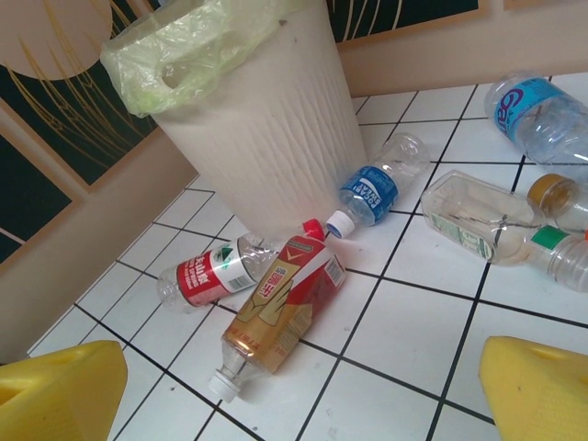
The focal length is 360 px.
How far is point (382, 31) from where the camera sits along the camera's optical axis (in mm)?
617

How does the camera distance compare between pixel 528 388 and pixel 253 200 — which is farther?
pixel 253 200

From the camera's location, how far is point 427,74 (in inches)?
24.69

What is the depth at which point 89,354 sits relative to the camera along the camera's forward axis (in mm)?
80

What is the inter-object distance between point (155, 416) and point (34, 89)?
0.58 metres

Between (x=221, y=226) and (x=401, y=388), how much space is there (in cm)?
39.3

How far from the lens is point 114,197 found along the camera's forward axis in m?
0.74

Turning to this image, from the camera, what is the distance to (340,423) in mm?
314

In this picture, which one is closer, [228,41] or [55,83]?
[228,41]

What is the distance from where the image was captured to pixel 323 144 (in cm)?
42.9

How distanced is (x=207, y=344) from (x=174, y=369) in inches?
1.92

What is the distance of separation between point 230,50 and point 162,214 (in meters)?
0.48

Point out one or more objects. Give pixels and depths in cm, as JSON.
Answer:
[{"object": "orange-filled bottle", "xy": [276, 308], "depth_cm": 35.7}, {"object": "red-label bottle", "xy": [207, 276], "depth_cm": 44.6}, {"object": "blue-label bottle", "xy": [372, 191], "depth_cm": 42.7}]

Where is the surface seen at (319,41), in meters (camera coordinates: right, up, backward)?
(0.027, 0.193, -0.381)

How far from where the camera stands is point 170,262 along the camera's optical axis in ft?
1.98

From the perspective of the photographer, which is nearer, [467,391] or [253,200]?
[467,391]

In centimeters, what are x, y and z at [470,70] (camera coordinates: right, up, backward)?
(28.8, 25.0, -58.4)

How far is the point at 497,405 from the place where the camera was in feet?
0.28
